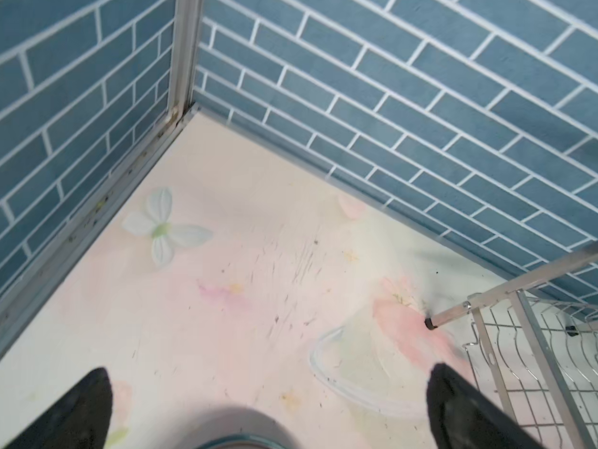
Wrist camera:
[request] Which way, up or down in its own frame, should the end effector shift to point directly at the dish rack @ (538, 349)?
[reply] down
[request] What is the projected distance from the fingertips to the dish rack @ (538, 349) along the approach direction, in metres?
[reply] around 0.164 metres
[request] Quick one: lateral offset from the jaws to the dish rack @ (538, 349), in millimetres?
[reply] right by 281 millimetres
